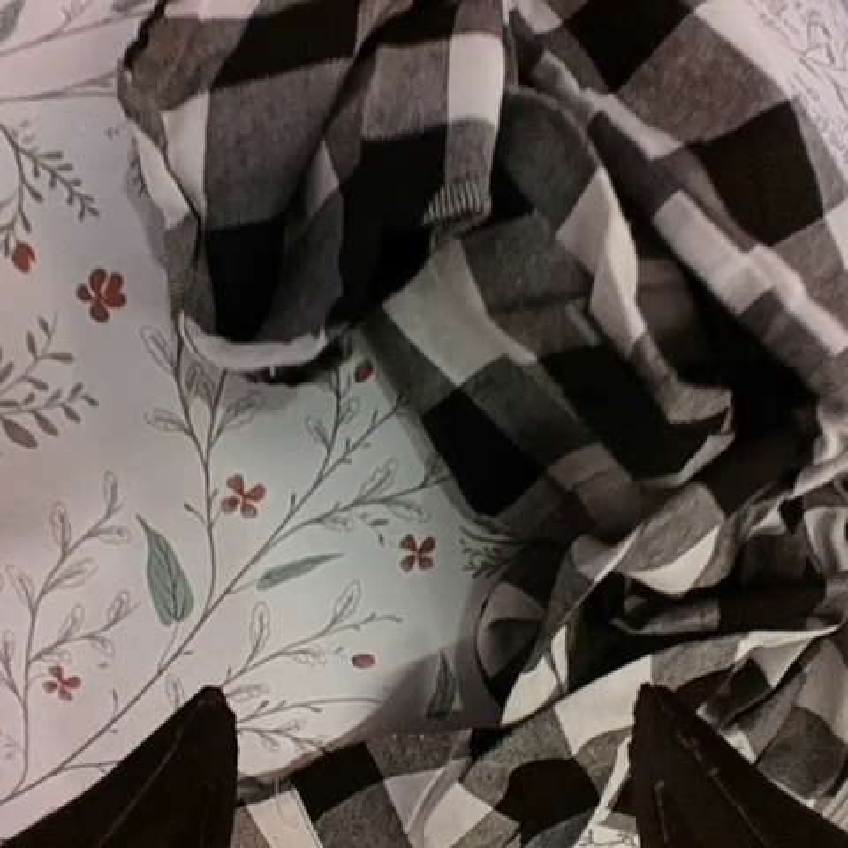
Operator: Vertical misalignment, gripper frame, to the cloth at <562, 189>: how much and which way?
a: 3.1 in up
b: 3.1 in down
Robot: a
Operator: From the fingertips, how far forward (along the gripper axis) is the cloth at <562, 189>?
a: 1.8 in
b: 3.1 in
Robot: b
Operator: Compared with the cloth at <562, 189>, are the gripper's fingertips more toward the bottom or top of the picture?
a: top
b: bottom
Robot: b
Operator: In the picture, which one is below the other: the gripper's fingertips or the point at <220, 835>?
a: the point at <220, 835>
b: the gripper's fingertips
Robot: a
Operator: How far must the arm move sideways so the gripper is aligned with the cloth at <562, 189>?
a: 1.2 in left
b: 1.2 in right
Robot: b
